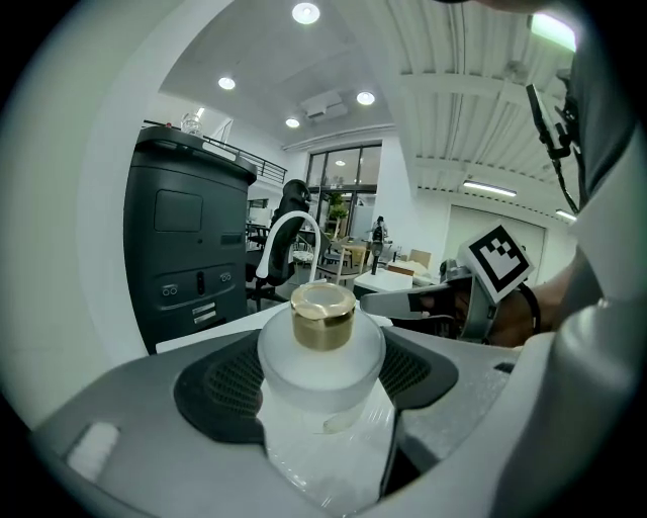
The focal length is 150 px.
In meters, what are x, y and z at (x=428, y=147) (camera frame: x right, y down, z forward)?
(1.879, -1.971, 2.042)

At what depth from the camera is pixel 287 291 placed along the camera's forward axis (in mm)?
1911

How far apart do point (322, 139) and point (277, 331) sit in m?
6.708

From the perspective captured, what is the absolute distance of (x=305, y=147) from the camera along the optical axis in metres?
5.613

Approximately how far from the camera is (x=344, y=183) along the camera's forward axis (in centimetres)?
552.9

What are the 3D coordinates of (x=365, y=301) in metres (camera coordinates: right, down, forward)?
(0.052, 0.055, 0.180)

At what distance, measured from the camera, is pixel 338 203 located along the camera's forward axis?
574.6cm

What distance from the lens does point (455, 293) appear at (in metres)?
0.124

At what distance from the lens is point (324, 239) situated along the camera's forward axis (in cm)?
218.1

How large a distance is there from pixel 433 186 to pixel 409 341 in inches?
210.72

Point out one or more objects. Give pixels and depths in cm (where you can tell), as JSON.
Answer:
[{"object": "frosted glass bottle", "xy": [320, 363]}, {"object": "gold cap", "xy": [324, 313], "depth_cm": 5.7}]

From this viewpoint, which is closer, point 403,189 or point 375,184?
point 403,189

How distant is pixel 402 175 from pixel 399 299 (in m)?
5.430

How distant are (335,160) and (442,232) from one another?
473.5 centimetres

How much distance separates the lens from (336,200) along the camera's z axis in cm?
577.5

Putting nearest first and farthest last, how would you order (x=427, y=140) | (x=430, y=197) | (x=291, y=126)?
(x=427, y=140), (x=430, y=197), (x=291, y=126)

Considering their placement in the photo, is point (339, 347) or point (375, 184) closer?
point (339, 347)

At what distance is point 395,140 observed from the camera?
13.174ft
